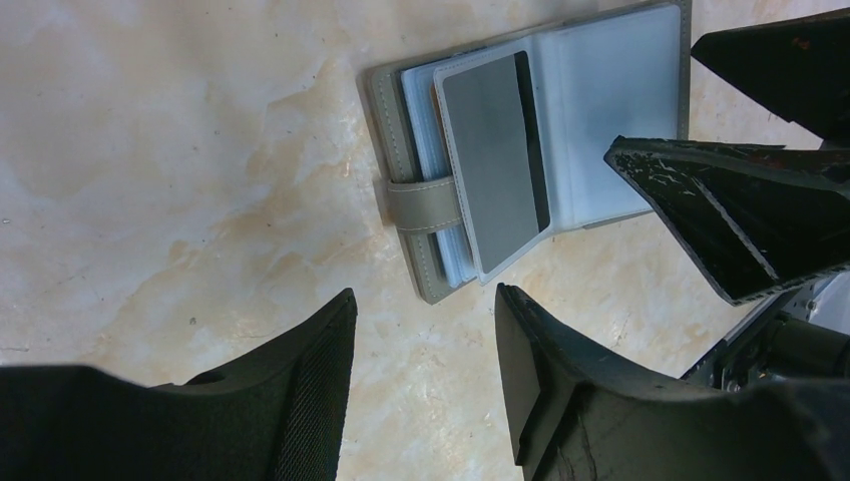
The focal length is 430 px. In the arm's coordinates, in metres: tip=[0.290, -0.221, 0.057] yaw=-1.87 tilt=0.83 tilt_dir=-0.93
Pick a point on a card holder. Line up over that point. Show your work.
Card holder: pixel (573, 82)
Spot straight below the gripper: (376, 266)
Offset right in the picture ≈ 0.091 m
Offset up in the picture ≈ 0.078 m
Picture right, in the arm's axes = (cos(yaw), sin(yaw)) = (cos(-1.87), sin(-1.87)) = (-0.295, -0.956)
Picture up, in the arm's axes = (-sin(yaw), cos(yaw)) = (0.956, -0.295)
Move = offset right × picture right + offset up × picture up = 0.091 × (-0.295, -0.956) + 0.078 × (0.956, -0.295) = (0.048, -0.110) m
Target = tip + move = (0.290, -0.221) + (0.048, -0.110) = (0.338, -0.331) m
Distance to move = √(0.048² + (-0.110)²) = 0.120 m
Lined up to begin with (within 0.02 m)? 0.120 ≥ 0.02, so no
